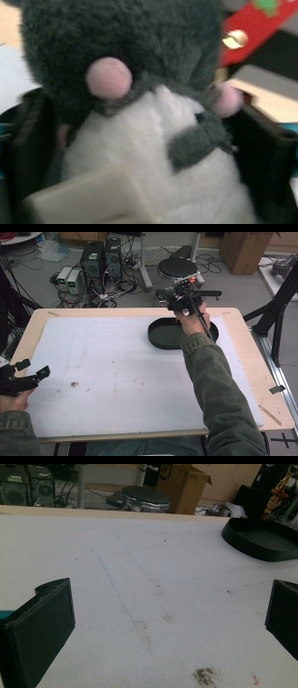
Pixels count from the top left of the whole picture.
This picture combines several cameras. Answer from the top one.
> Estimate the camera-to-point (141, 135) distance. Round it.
3 inches
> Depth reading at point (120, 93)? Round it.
3 inches
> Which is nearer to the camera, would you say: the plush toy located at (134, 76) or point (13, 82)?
the plush toy located at (134, 76)
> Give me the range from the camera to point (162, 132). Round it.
3 inches
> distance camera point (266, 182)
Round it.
3 inches
